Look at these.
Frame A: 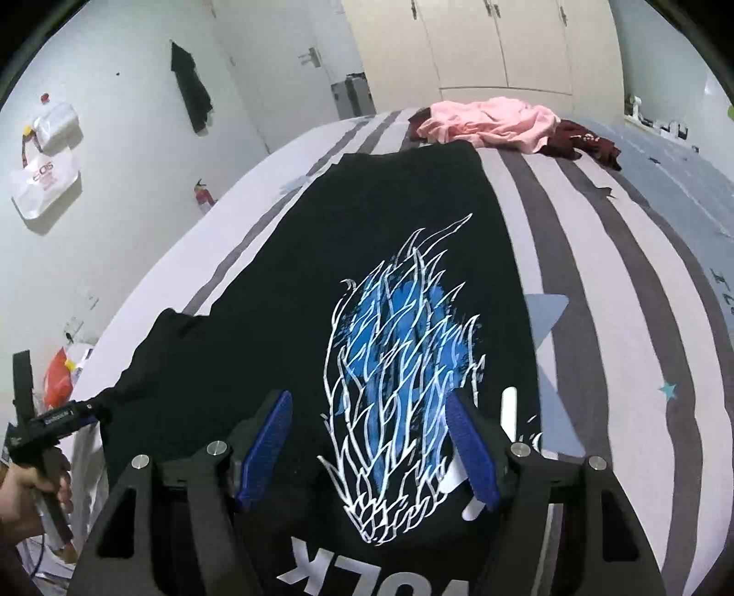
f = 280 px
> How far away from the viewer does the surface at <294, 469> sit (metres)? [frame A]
Roughly 0.152 m.
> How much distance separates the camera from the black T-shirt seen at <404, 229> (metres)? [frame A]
Close to 0.283 m.
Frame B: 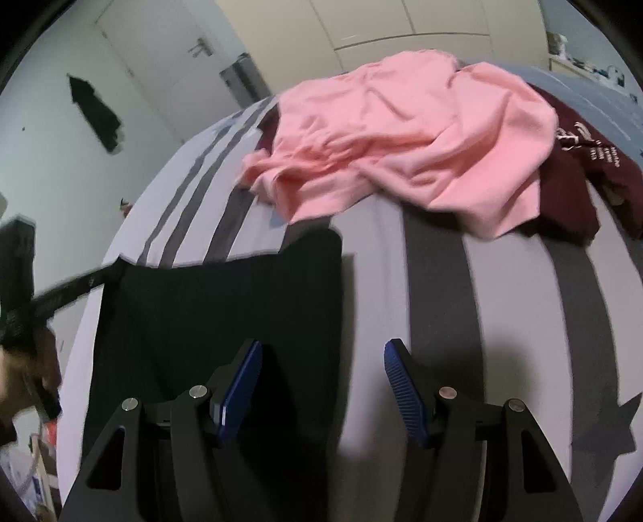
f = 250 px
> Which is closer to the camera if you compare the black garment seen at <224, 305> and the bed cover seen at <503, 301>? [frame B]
I'd say the bed cover.
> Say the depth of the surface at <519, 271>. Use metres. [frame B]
The surface at <519, 271> sits about 0.116 m away.
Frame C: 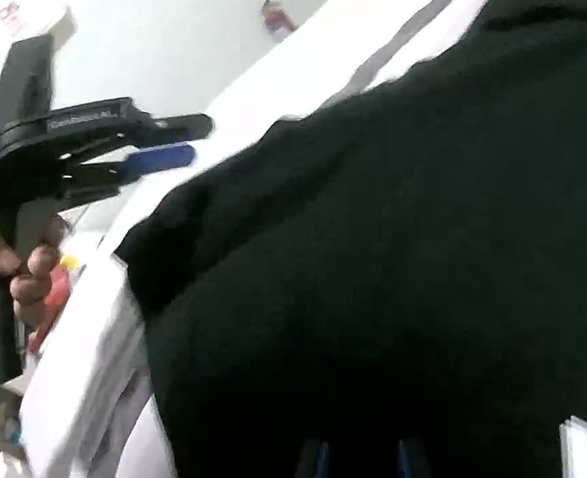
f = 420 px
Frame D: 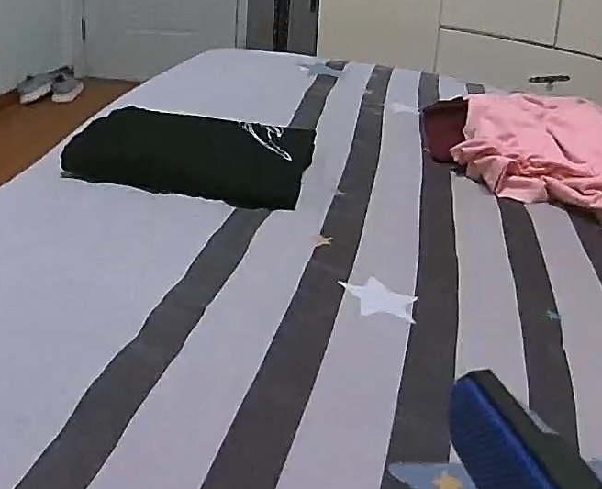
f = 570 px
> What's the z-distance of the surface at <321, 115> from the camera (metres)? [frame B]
I'd estimate 0.238 m.
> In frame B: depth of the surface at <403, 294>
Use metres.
The surface at <403, 294> sits about 0.143 m away.
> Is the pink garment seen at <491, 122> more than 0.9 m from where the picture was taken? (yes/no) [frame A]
No
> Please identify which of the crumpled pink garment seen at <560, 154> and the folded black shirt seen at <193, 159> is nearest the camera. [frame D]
The folded black shirt is nearer the lens.
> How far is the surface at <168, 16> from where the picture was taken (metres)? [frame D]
About 2.367 m.
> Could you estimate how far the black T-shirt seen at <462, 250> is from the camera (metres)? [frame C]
Estimated at 0.149 m.
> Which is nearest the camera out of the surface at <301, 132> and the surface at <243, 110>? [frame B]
It looks like the surface at <301, 132> is nearer.
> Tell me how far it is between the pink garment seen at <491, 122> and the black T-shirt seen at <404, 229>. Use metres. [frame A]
~0.399 m
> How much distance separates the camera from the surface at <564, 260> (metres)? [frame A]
Approximately 0.212 m.
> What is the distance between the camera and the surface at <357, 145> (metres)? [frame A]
It's 0.601 m away.
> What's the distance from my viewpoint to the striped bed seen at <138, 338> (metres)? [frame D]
The camera is 0.412 m from the striped bed seen at <138, 338>.
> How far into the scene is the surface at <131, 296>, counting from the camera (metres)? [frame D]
0.455 m, roughly.
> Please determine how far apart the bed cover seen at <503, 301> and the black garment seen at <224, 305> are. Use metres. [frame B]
About 0.168 m apart.
